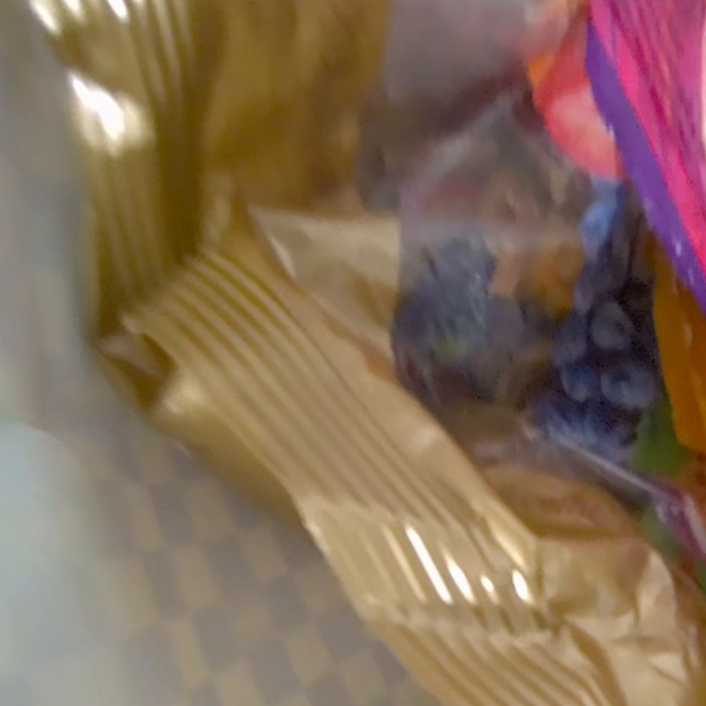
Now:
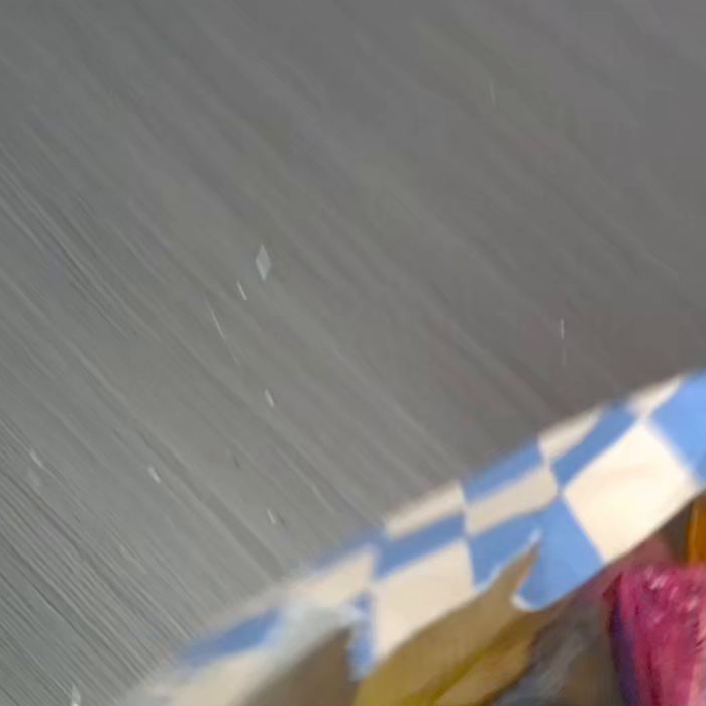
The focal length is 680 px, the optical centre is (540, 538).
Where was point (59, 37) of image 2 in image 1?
out of view
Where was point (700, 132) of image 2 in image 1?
out of view
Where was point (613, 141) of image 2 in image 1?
out of view
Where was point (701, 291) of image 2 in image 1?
out of view
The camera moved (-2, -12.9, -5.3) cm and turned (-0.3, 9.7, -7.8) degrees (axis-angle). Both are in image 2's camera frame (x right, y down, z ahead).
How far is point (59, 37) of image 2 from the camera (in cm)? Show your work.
In image 1: out of view, so can't triangulate
Depth by eye: about 37.4 cm
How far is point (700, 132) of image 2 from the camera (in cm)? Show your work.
In image 1: out of view, so can't triangulate
Depth by eye: about 33.8 cm
